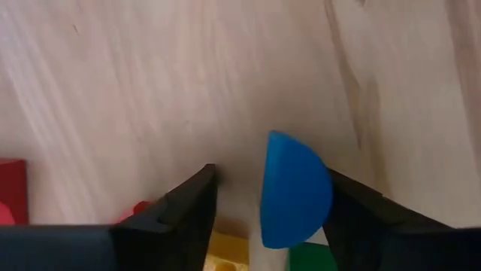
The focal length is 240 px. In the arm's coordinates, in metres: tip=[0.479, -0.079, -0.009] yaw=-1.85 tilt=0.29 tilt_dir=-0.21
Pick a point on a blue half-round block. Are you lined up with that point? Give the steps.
Blue half-round block: at (294, 191)
Where the gripper would land: (265, 180)
Gap right in the picture ≈ 0.007 m
Gap up in the picture ≈ 0.003 m
Picture right, in the arm's axes = (cos(yaw), sin(yaw)) = (cos(-1.85), sin(-1.85)) = (-0.276, -0.961)
Picture up, in the arm's axes = (-sin(yaw), cos(yaw)) = (0.961, -0.276)
Move = gap right * picture right + gap up * picture up = 0.007 * (-0.276, -0.961) + 0.003 * (0.961, -0.276) = (0.001, -0.008) m
Goal = tip + move = (0.479, -0.079) + (0.001, -0.008) = (0.480, -0.087) m
Distance to move = sqrt(0.001^2 + (-0.008)^2) = 0.008 m
Lined up (within 0.02 m)? 0.008 < 0.02, so yes
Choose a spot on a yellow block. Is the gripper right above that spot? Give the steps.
Yellow block: at (226, 252)
Where the gripper would land: (265, 180)
Gap right in the picture ≈ -0.017 m
Gap up in the picture ≈ -0.025 m
Picture right, in the arm's axes = (cos(yaw), sin(yaw)) = (cos(-1.85), sin(-1.85)) = (-0.276, -0.961)
Picture up, in the arm's axes = (-sin(yaw), cos(yaw)) = (0.961, -0.276)
Move = gap right * picture right + gap up * picture up = -0.017 * (-0.276, -0.961) + (-0.025) * (0.961, -0.276) = (-0.019, 0.023) m
Goal = tip + move = (0.479, -0.079) + (-0.019, 0.023) = (0.460, -0.056) m
Distance to move = sqrt((-0.019)^2 + 0.023^2) = 0.030 m
Lined up (within 0.02 m)? 0.030 >= 0.02, so no
